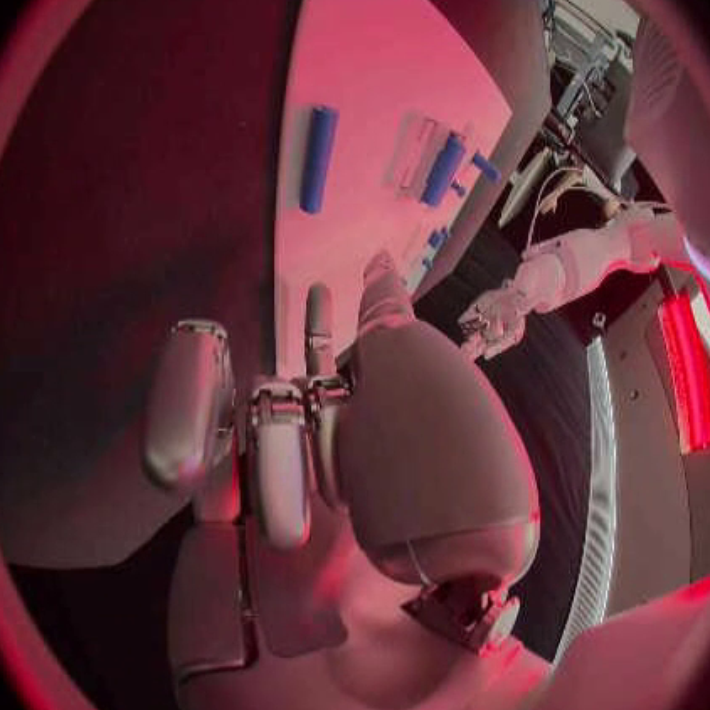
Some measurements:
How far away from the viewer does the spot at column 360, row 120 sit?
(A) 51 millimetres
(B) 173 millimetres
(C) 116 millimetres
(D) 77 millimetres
C
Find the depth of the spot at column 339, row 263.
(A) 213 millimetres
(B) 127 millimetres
A
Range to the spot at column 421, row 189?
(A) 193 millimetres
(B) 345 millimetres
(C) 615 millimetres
A
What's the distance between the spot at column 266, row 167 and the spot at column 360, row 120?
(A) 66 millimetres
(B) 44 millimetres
A
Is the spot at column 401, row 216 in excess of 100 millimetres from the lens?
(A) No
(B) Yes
B
